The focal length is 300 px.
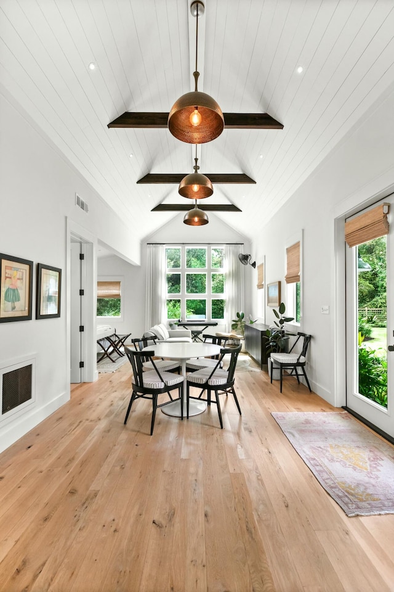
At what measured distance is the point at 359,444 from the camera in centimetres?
263

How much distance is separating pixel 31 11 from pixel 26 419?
3.40 metres

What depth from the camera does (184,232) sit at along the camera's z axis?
9.05m

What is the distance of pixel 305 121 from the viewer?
3.42m

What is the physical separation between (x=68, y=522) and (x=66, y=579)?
0.39 meters

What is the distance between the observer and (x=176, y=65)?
3311mm

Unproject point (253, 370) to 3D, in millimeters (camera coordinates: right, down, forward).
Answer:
(1073, 1398, 5590)

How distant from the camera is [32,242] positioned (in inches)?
119

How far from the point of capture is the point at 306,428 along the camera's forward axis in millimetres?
3000

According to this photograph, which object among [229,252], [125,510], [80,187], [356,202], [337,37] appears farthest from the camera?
[229,252]

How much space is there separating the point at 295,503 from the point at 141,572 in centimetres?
102

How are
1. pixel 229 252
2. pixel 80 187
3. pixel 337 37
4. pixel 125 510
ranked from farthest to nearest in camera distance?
1. pixel 229 252
2. pixel 80 187
3. pixel 337 37
4. pixel 125 510

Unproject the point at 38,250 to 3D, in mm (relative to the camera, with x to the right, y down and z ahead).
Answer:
(-1679, -486, 3141)

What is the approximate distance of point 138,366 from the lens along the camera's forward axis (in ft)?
9.75

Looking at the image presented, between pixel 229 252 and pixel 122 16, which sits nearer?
pixel 122 16

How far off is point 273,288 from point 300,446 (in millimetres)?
4022

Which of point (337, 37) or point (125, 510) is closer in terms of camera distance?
point (125, 510)

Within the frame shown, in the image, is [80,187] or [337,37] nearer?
[337,37]

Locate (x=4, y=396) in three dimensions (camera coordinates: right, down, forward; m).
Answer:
(-1.69, 0.88, 2.61)

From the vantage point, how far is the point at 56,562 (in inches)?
57.3

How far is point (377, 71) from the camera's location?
7.94 feet

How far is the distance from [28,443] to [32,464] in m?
0.41

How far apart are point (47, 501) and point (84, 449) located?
0.69 metres
